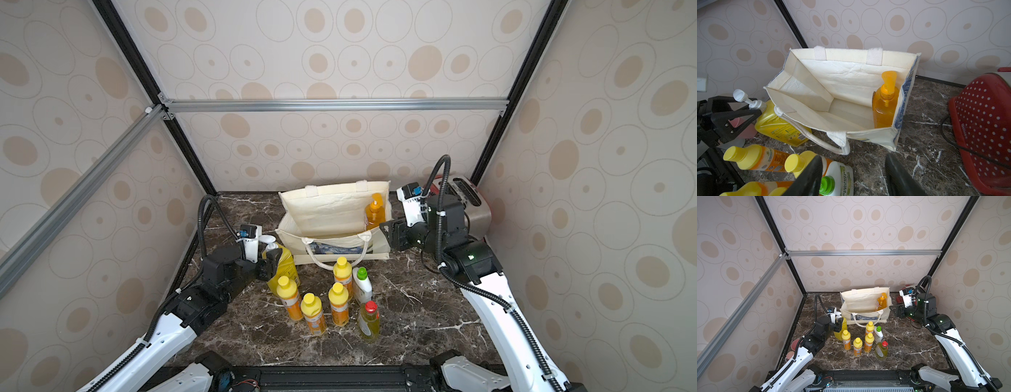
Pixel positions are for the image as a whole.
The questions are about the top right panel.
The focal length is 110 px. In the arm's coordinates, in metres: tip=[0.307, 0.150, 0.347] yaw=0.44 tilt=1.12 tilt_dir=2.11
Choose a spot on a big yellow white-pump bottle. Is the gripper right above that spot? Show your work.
Big yellow white-pump bottle: at (776, 125)
Going straight down, the gripper lands at: (873, 179)
Gap right in the image ≈ -0.270 m
Gap up in the image ≈ 0.117 m
Image right, in the arm's axes = (cos(yaw), sin(yaw)) = (cos(0.44), sin(0.44)) = (0.905, 0.426)
Image up, in the arm's axes = (-sin(yaw), cos(yaw)) = (-0.426, 0.905)
Move = gap right * image right + gap up * image up = -0.270 * (0.905, 0.426) + 0.117 * (-0.426, 0.905) = (-0.294, -0.009) m
Target = tip + move = (0.307, 0.150) + (-0.294, -0.009) = (0.013, 0.141) m
Distance to move = sqrt((-0.294)^2 + (-0.009)^2) = 0.294 m
Lined up (within 0.02 m)? 0.294 >= 0.02, so no
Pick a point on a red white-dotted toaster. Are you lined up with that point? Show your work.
Red white-dotted toaster: at (982, 129)
Going straight down, the gripper lands at: (873, 179)
Gap right in the image ≈ 0.286 m
Gap up in the image ≈ 0.093 m
Image right, in the arm's axes = (cos(yaw), sin(yaw)) = (cos(0.44), sin(0.44)) = (0.905, 0.426)
Image up, in the arm's axes = (-sin(yaw), cos(yaw)) = (-0.426, 0.905)
Move = gap right * image right + gap up * image up = 0.286 * (0.905, 0.426) + 0.093 * (-0.426, 0.905) = (0.219, 0.206) m
Target = tip + move = (0.307, 0.150) + (0.219, 0.206) = (0.526, 0.356) m
Distance to move = sqrt(0.219^2 + 0.206^2) = 0.301 m
Lined up (within 0.02 m)? 0.301 >= 0.02, so no
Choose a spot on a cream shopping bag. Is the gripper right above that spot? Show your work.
Cream shopping bag: at (846, 80)
Going straight down, the gripper lands at: (873, 179)
Gap right in the image ≈ -0.055 m
Gap up in the image ≈ 0.246 m
Image right, in the arm's axes = (cos(yaw), sin(yaw)) = (cos(0.44), sin(0.44)) = (0.905, 0.426)
Image up, in the arm's axes = (-sin(yaw), cos(yaw)) = (-0.426, 0.905)
Move = gap right * image right + gap up * image up = -0.055 * (0.905, 0.426) + 0.246 * (-0.426, 0.905) = (-0.155, 0.199) m
Target = tip + move = (0.307, 0.150) + (-0.155, 0.199) = (0.152, 0.349) m
Distance to move = sqrt((-0.155)^2 + 0.199^2) = 0.252 m
Lined up (within 0.02 m)? 0.252 >= 0.02, so no
